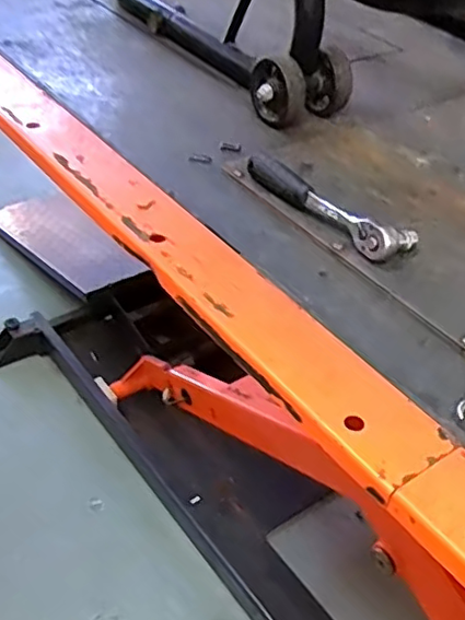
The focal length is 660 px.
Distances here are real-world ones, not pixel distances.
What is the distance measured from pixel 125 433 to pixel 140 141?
796 millimetres

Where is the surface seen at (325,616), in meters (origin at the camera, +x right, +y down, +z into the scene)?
(0.165, 0.543, 1.124)

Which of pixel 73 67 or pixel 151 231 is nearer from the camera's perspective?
pixel 151 231

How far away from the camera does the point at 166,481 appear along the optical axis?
131.6 centimetres

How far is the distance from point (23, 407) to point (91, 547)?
14.06 inches

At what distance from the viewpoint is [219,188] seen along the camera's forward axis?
0.68 metres

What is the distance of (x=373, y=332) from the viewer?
524 millimetres

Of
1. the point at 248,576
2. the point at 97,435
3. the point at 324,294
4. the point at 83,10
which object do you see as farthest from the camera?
the point at 97,435

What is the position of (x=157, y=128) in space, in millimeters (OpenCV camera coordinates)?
(-84, -202, 775)

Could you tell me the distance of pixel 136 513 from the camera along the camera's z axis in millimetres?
1277

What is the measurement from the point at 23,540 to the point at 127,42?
2.943 feet

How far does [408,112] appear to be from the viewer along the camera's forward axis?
85.0 cm

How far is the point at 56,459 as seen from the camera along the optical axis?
1.36 m

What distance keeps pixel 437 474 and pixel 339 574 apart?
2.566 ft

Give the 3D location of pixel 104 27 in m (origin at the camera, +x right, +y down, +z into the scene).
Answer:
(-0.184, -0.405, 1.015)

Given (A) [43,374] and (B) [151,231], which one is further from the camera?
(A) [43,374]

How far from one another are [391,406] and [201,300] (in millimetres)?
172

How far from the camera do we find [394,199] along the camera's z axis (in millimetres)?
680

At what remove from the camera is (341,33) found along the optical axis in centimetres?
105.6

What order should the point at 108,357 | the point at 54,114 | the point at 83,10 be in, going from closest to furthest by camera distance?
the point at 54,114 < the point at 83,10 < the point at 108,357

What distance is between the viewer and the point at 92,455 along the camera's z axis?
137.1 centimetres

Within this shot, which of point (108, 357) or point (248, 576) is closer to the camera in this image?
point (248, 576)

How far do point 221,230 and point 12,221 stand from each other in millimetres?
1415
